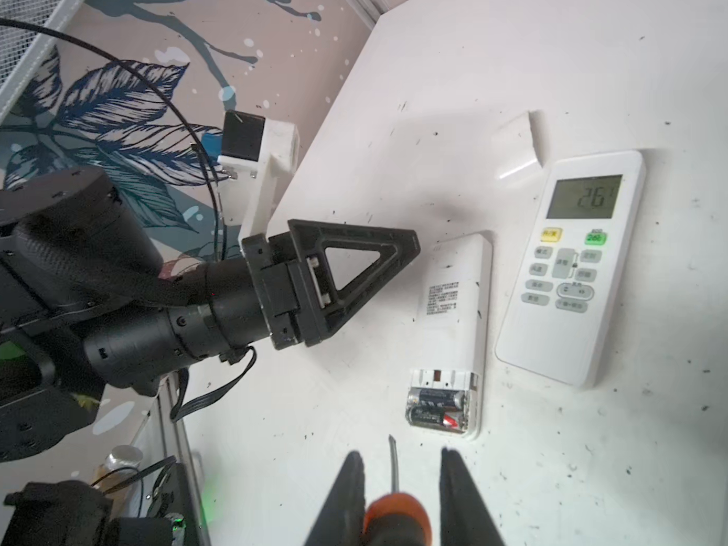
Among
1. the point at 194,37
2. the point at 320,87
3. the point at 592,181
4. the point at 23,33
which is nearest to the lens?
the point at 592,181

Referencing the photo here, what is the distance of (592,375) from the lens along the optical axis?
162mm

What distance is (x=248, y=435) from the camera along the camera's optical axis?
0.400 metres

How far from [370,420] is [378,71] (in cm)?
47.8

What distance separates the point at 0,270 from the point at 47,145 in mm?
453

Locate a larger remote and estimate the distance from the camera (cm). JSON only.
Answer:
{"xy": [569, 266], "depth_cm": 18.6}

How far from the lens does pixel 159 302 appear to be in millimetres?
214

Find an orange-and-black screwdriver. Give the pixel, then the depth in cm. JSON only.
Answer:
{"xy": [396, 523], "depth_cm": 7.7}

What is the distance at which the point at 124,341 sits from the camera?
22.2cm

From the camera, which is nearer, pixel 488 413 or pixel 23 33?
pixel 488 413

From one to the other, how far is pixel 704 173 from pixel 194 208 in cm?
65.2

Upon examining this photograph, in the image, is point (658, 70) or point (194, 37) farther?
point (194, 37)

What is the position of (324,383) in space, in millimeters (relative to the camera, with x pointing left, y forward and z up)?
(34, 336, -96)

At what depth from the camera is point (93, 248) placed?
19.2 cm

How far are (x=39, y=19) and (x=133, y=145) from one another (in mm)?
155

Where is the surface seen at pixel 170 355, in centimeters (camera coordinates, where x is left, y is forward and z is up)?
(11.5, 23.0, -4.6)

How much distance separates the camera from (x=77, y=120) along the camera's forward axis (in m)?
0.534

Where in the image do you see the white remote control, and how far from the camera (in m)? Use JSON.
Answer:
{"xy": [456, 306], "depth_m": 0.233}

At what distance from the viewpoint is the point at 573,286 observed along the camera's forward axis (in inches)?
7.09

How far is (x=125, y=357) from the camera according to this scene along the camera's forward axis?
22.3 cm
